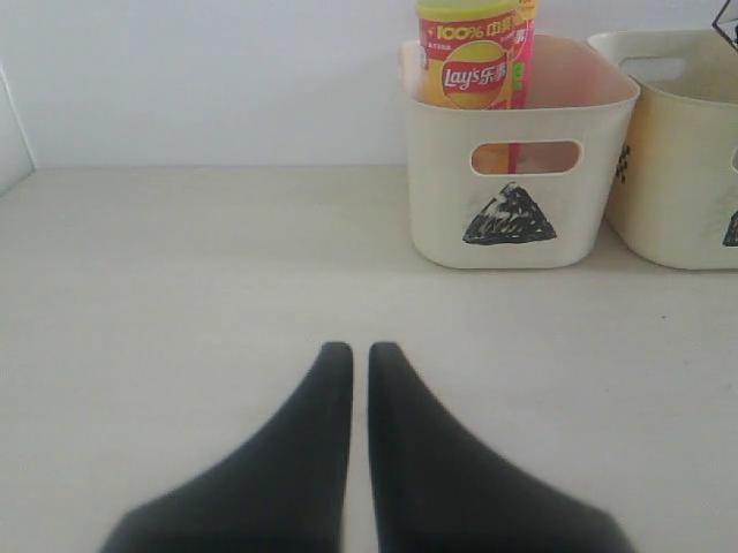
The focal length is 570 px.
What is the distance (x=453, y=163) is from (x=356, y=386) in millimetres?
333

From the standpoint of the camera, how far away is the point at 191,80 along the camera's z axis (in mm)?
648

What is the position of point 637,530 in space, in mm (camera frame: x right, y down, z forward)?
(135, 139, 285)

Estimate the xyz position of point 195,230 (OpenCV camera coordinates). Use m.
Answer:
(-0.172, -0.020, 0.569)

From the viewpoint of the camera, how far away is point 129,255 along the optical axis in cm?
53.3

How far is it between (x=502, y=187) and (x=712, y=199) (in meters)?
0.157

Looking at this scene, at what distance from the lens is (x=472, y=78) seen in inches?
15.74

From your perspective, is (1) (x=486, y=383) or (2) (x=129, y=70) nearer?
(1) (x=486, y=383)

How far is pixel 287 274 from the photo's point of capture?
49.3 cm

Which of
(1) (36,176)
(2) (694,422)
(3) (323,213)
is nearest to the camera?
(2) (694,422)

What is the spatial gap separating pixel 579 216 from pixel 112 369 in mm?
369

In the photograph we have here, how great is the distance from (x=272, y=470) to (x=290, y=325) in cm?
36.9

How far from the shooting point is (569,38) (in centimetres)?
57.2

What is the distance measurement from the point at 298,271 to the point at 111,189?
30.0 cm

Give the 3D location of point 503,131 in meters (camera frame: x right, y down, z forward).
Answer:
(0.097, -0.085, 0.404)

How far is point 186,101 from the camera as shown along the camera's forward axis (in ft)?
2.170

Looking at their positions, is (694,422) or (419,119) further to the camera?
(419,119)

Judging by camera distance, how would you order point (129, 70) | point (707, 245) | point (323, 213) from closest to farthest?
point (707, 245), point (323, 213), point (129, 70)

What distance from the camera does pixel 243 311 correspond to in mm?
451

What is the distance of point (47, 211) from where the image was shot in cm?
61.8

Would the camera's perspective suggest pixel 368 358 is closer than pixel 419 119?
Yes

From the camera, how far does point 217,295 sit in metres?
0.471

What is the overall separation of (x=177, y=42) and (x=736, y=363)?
1.961ft
